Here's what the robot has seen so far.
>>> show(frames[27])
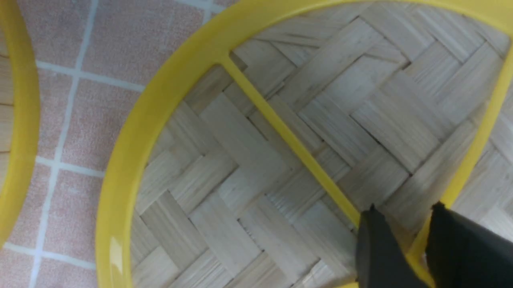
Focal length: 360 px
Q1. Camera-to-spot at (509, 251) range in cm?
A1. 8.7

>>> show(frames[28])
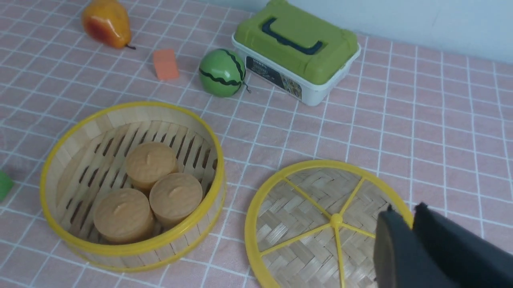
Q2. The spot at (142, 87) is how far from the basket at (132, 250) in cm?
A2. 31.5

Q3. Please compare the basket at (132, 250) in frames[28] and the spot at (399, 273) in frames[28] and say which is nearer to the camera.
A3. spot at (399, 273) in frames[28]

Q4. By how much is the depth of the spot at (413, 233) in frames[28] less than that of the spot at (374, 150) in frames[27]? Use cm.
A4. 3.7

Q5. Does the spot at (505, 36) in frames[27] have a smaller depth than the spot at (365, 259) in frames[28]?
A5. Yes.

